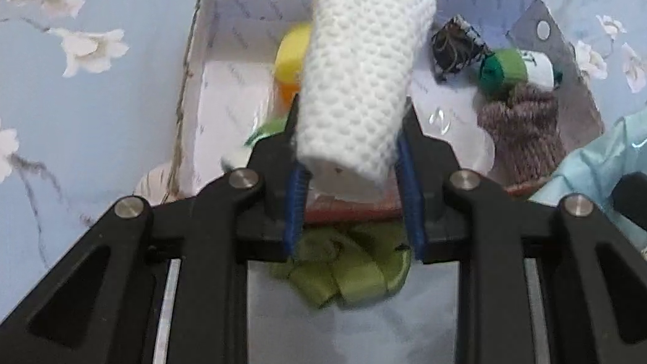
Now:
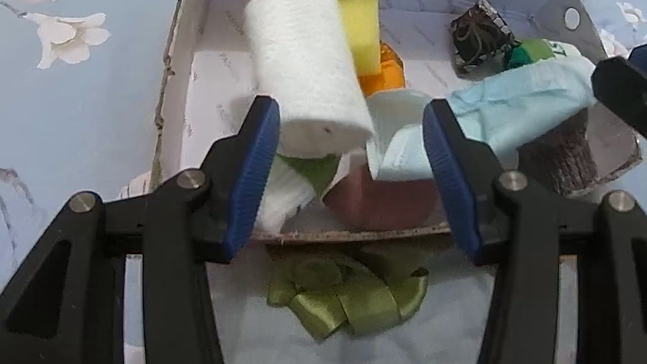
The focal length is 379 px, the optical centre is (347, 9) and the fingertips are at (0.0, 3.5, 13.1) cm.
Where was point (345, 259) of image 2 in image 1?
[338, 236]
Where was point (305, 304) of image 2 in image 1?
[303, 277]
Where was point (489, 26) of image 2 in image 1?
[463, 38]
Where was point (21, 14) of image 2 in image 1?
[44, 29]
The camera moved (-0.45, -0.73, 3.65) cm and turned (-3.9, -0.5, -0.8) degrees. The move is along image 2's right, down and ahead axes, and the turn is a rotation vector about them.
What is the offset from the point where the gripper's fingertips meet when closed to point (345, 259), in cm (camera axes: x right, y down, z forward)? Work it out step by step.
Match in image 1: (338, 236)
Lens distortion: too large to triangulate
Depth by eye ≈ 14.6 cm
Right of the camera ≈ -0.1 cm
Down from the camera ≈ 11.4 cm
Offset = (right, down, depth) - fingertips = (-0.1, 11.4, 14.6) - (0.0, 3.5, 13.1) = (-0.1, 7.9, 1.5) cm
Between the fingers? no
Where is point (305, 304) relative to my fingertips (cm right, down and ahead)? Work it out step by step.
Match in image 1: (303, 277)
Lens distortion: too large to triangulate
Depth by eye ≈ 13.5 cm
Right of the camera ≈ -1.9 cm
Down from the camera ≈ 13.6 cm
Offset = (right, down, depth) - fingertips = (-1.9, 13.6, 13.5) - (0.0, 3.5, 13.1) = (-1.9, 10.1, 0.4) cm
Between the fingers? no
